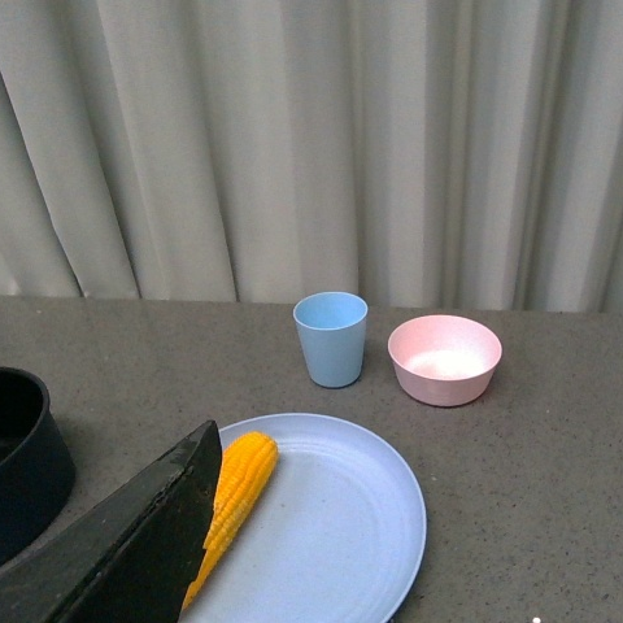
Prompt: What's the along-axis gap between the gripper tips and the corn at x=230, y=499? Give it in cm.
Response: I'd say 19 centimeters.

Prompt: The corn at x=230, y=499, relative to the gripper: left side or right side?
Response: Left, judging by the image.

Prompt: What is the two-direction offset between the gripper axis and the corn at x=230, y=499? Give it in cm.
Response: You'd move 12 centimeters left and 24 centimeters down.

